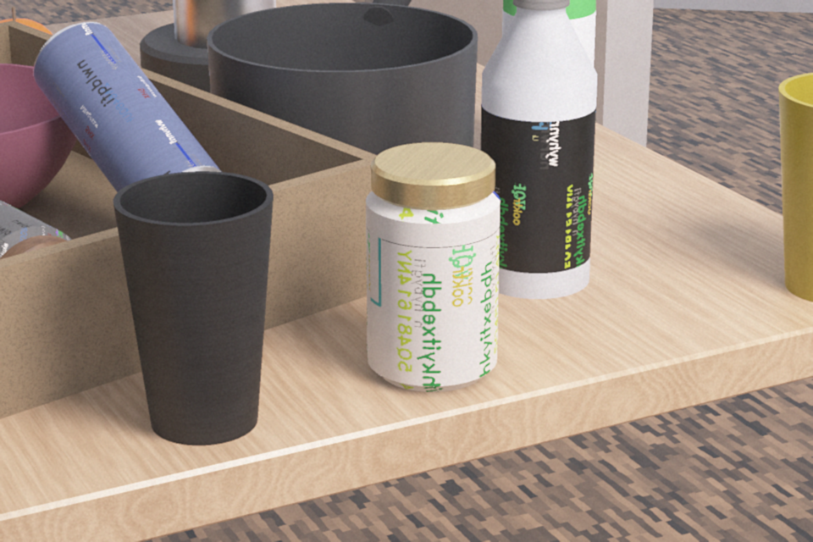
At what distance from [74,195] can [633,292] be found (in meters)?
0.37

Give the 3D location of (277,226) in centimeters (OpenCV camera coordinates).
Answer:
(-6.7, -2.3, 93.8)

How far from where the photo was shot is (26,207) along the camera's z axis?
1119 mm

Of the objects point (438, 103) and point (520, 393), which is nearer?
point (520, 393)

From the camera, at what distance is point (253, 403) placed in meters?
0.84

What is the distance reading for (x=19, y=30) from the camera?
48.61 inches

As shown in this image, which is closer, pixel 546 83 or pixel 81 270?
pixel 81 270

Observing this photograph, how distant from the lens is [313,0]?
1622mm

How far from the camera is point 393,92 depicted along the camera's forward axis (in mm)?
1074

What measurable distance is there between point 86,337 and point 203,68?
0.47m

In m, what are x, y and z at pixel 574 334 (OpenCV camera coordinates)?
(0.088, 0.033, 0.947)

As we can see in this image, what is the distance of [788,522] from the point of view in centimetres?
204.0

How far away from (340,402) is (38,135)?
0.945ft

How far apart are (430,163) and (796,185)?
0.22 m

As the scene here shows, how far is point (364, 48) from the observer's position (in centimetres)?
122.7

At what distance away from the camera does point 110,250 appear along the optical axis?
0.87 m

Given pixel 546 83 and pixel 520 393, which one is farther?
pixel 546 83
